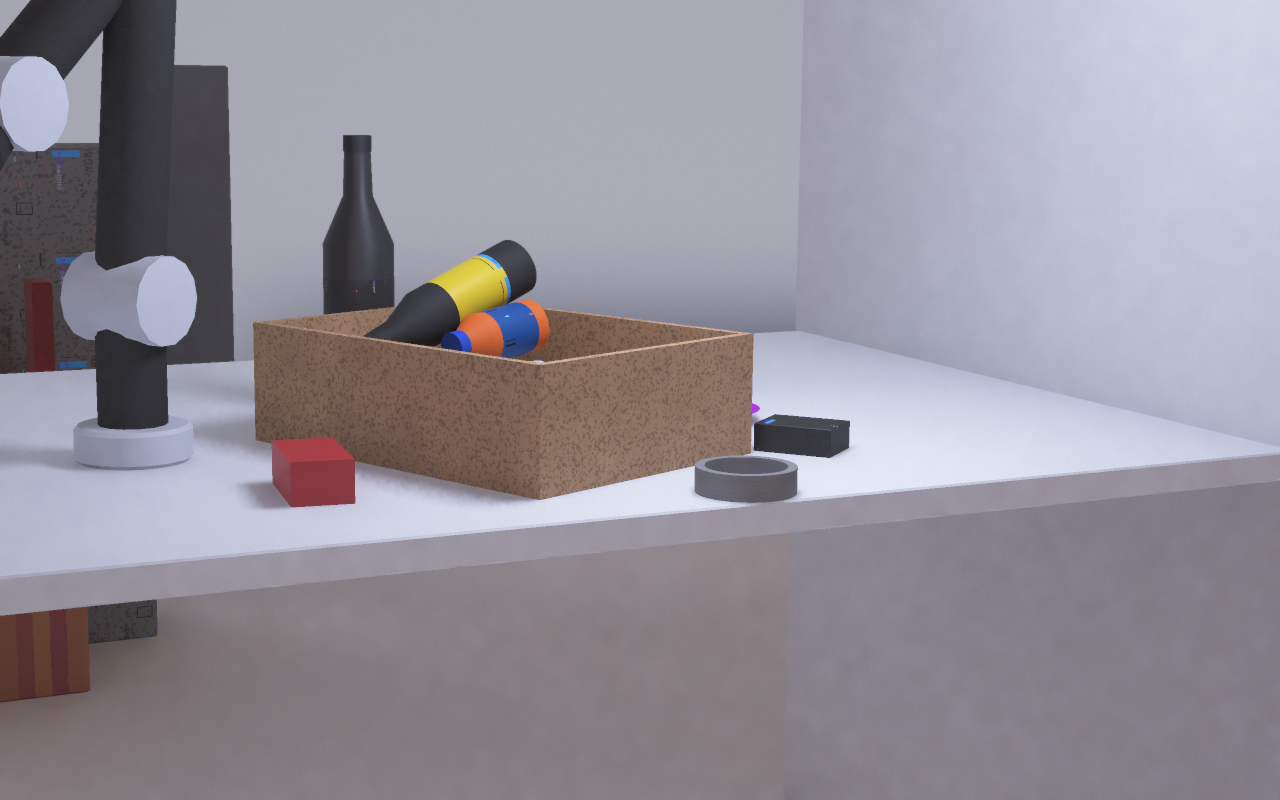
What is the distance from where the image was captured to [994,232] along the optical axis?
2.443m

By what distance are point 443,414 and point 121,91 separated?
0.421 meters

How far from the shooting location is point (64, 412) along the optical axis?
2.141 metres

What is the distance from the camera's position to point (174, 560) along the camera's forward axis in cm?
151.5

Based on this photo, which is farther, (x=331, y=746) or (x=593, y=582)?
(x=593, y=582)

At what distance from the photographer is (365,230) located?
6.866 ft

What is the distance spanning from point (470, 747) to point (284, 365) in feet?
4.577

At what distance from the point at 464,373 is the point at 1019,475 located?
0.533 meters

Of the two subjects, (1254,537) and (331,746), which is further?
(331,746)

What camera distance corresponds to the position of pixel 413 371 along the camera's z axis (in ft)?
5.995

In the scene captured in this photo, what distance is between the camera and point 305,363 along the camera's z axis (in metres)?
1.930

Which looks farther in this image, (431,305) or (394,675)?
(394,675)

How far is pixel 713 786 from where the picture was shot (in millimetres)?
3049

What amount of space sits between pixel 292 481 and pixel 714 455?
1.418ft

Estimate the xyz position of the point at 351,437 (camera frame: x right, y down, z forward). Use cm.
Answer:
(-27.7, 3.6, 189.7)

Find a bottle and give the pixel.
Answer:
[460,295]

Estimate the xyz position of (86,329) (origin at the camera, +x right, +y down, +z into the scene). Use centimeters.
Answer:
(-52.0, -6.6, 185.6)

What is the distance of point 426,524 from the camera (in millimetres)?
1641
